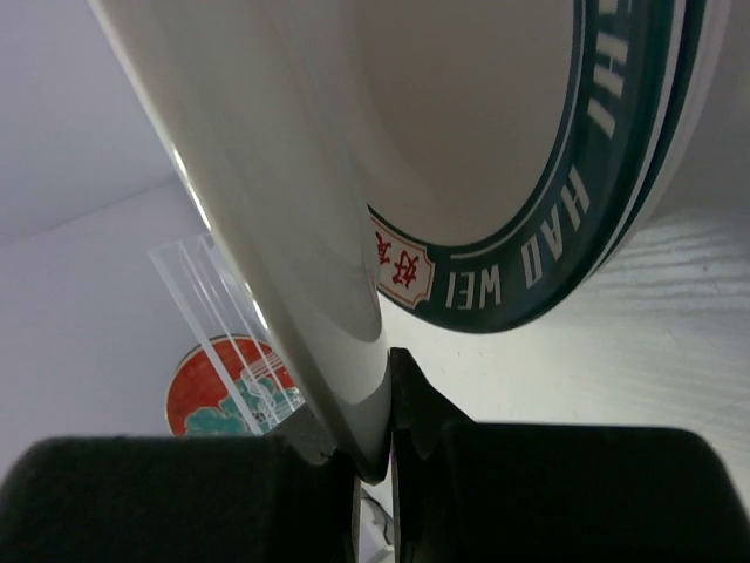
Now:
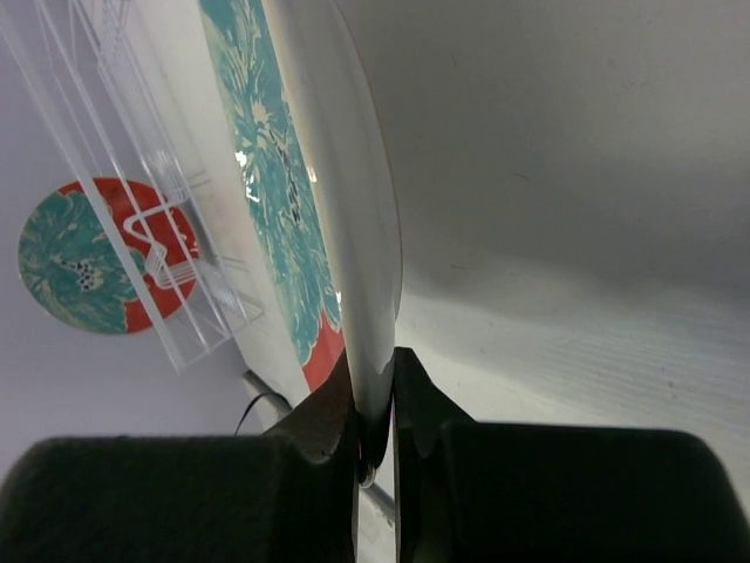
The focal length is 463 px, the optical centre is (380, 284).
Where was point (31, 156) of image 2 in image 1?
[165, 322]
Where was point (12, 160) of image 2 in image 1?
[153, 328]
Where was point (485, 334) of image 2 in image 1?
hidden
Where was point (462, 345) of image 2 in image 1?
hidden
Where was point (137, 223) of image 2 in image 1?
[249, 376]
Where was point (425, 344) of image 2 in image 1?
hidden
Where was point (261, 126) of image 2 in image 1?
hidden
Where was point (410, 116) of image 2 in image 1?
hidden
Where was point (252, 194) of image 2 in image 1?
hidden
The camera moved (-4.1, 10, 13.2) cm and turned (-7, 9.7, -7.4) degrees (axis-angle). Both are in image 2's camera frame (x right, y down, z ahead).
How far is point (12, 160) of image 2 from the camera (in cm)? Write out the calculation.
In image 1: (153, 328)
Lens distortion: small
Without the rotation = (153, 328) rotated by (7, -9.7, 7.4) degrees = (46, 235)
Parallax in y = 235 - 160 = 75 px
Pixels from centre = 235 - 284 = -49 px
Depth = (focal length * move down - pixels from centre * move ahead) / parallax = (463 * 10 - (-49) * 13.2) / 75 = (4630 - (-646.8)) / 75 = 5276.8 / 75 = 70.4 cm
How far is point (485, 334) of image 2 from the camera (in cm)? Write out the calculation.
In image 1: hidden, so can't triangulate
Depth ~ 21.3 cm
